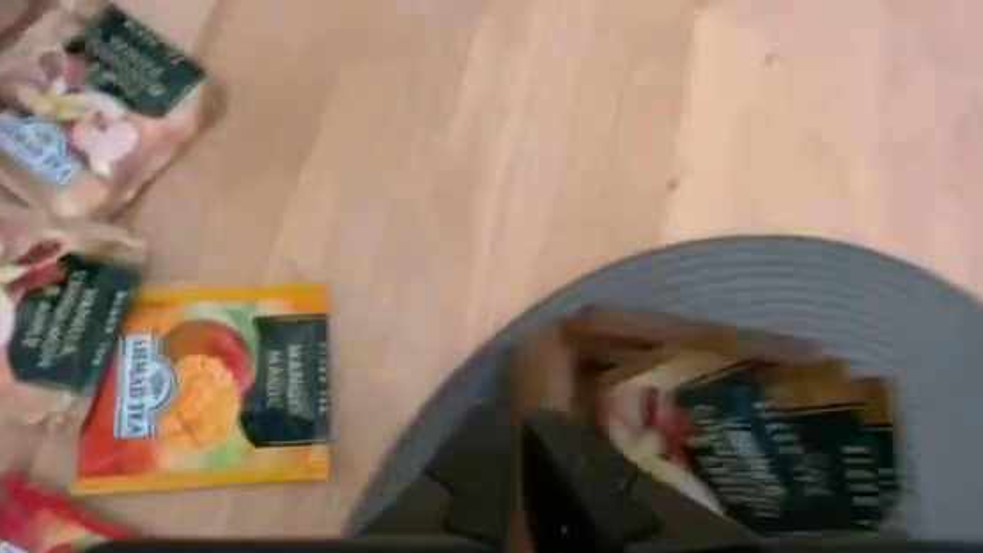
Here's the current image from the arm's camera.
> For someone standing in front of the camera and facing it, is the orange mango packet at (211, 408) to their left or right?
right
> If this image were projected onto a thin translucent screen, which side of the orange mango packet at (211, 408) would the red tea packet at (30, 529) seem to be on, left or right, to someone standing behind the screen?
right
> If this picture were rotated 90 degrees clockwise, which of the orange mango packet at (211, 408) or the red tea packet at (30, 529) would be further left?
the red tea packet
> Would the red tea packet at (30, 529) have to move leftward in the picture to reach its centre?
no
